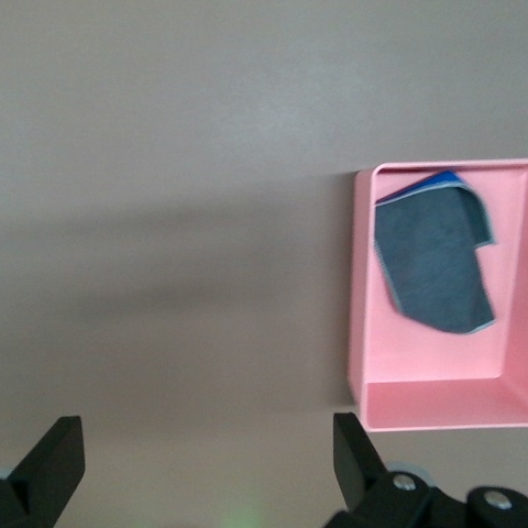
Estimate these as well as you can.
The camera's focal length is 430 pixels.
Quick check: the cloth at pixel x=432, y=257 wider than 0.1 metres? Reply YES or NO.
YES
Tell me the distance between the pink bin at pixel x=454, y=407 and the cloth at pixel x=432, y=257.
0.199 metres
